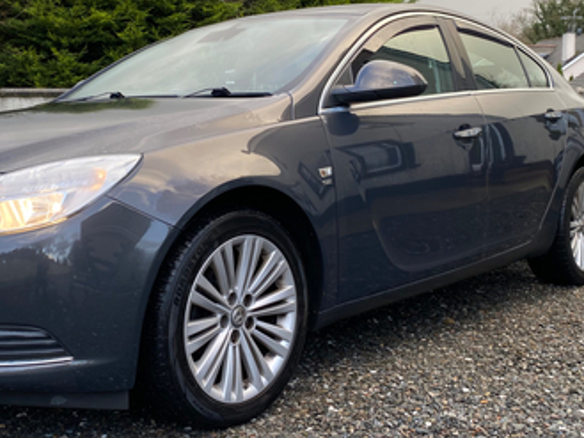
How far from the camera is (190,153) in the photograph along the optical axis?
8.51ft

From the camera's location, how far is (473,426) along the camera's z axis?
9.40 ft

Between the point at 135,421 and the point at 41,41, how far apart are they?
10774 mm

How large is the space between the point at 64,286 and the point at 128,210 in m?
0.29

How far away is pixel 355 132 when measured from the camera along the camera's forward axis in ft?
10.3

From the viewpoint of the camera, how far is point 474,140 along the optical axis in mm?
3760

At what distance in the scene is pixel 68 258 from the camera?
229 centimetres

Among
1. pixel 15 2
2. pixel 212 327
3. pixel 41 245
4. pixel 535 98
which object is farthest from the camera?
pixel 15 2

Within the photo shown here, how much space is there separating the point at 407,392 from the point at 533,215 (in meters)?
1.51

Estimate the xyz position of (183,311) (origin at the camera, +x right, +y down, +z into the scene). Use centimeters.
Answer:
(-35, 29, 255)

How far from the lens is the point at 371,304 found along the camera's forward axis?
3.31 metres

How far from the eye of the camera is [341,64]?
129 inches

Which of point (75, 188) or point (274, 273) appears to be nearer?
point (75, 188)

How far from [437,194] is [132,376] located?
1618 mm

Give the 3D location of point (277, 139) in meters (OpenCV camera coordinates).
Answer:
(-0.05, -0.29, 2.86)

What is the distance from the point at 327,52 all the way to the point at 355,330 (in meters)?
1.43

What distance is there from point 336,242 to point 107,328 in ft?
3.26

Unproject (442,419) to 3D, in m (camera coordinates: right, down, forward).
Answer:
(0.52, 0.70, 2.92)

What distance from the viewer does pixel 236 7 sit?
13170 mm

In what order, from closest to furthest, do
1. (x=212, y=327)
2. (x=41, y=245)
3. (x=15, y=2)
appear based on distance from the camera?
(x=41, y=245) → (x=212, y=327) → (x=15, y=2)

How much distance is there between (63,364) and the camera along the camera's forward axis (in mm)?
2369

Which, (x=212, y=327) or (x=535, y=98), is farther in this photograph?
(x=535, y=98)

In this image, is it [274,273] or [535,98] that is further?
[535,98]
